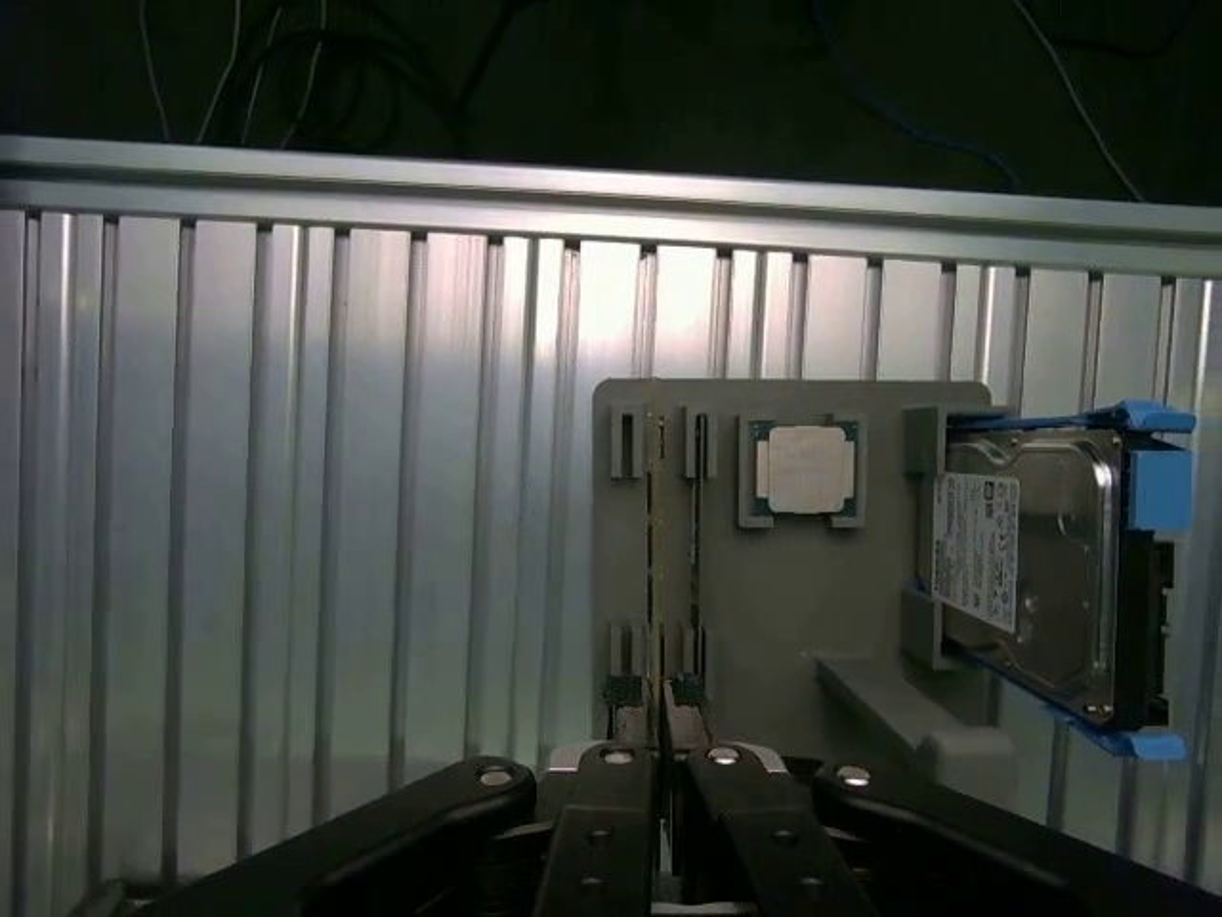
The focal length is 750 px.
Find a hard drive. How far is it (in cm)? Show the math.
Position in the image: (1051, 587)
Edges: (1048, 700), (1054, 431)
Span in the image = √((1054 - 1048)² + (700 - 431)²) = 269 px
True span ≈ 10.1 cm
Depth = focal length · true span / span in the image = 750 · 10.1 / 269 = 28.2 cm
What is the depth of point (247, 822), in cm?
39.6
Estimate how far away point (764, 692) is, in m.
0.390
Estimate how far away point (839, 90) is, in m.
1.226
